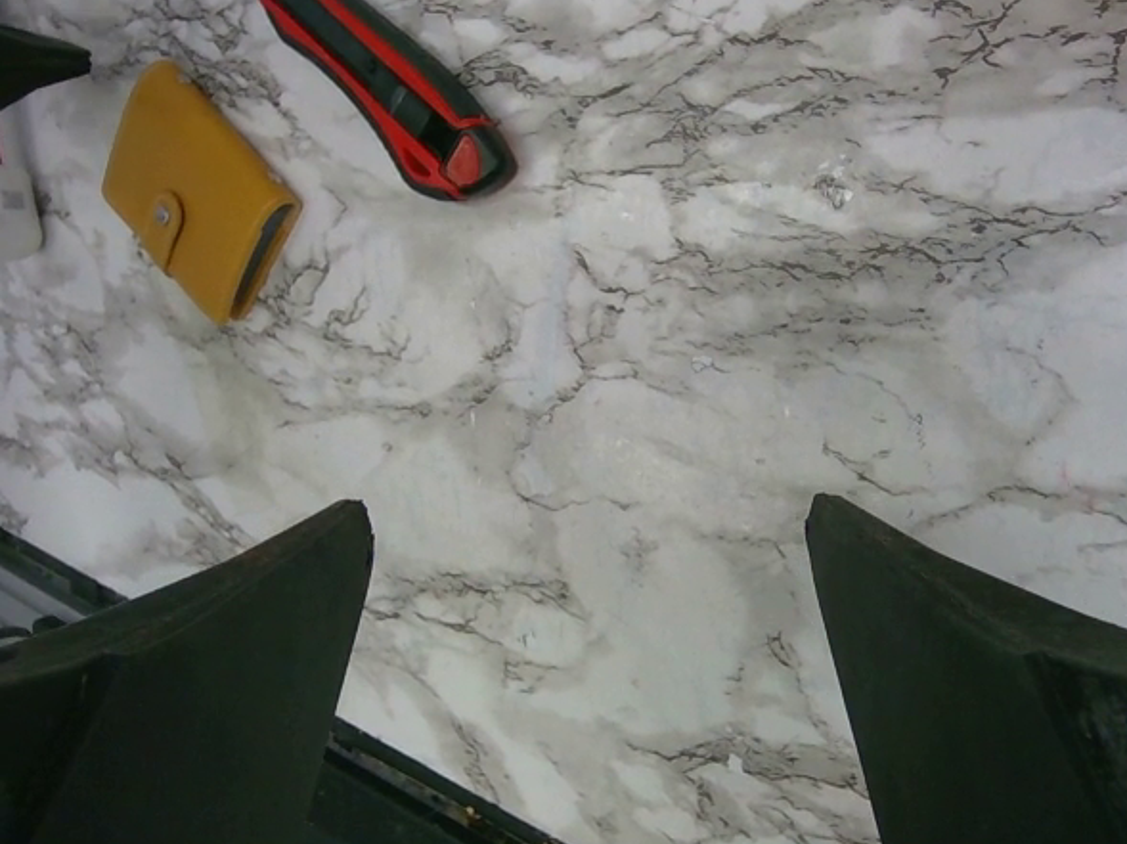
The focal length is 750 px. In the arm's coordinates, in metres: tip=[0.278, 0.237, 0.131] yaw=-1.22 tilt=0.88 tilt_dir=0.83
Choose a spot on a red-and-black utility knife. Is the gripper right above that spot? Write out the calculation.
Red-and-black utility knife: pixel (444, 142)
Going straight down, the gripper lands at: (768, 434)
Error right in the picture ≈ -0.116 m
Error up in the picture ≈ 0.104 m
Picture right, in the arm's axes = (cos(yaw), sin(yaw)) = (cos(-1.22), sin(-1.22)) = (0.344, -0.939)
Picture up, in the arm's axes = (-sin(yaw), cos(yaw)) = (0.939, 0.344)
Move = error right × picture right + error up × picture up = -0.116 × (0.344, -0.939) + 0.104 × (0.939, 0.344) = (0.058, 0.145) m
Target = tip + move = (0.278, 0.237) + (0.058, 0.145) = (0.336, 0.382) m
Length of the move = √(0.058² + 0.145²) = 0.156 m
Lined up (within 0.02 m)? 0.156 ≥ 0.02, so no
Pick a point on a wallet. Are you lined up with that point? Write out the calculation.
Wallet: pixel (198, 194)
Going straight down, the gripper lands at: (768, 434)
Error right in the picture ≈ -0.260 m
Error up in the picture ≈ 0.098 m
Picture right, in the arm's axes = (cos(yaw), sin(yaw)) = (cos(-1.22), sin(-1.22)) = (0.344, -0.939)
Picture up, in the arm's axes = (-sin(yaw), cos(yaw)) = (0.939, 0.344)
Move = error right × picture right + error up × picture up = -0.260 × (0.344, -0.939) + 0.098 × (0.939, 0.344) = (0.003, 0.278) m
Target = tip + move = (0.278, 0.237) + (0.003, 0.278) = (0.281, 0.515) m
Length of the move = √(0.003² + 0.278²) = 0.278 m
Lined up (within 0.02 m)? 0.278 ≥ 0.02, so no
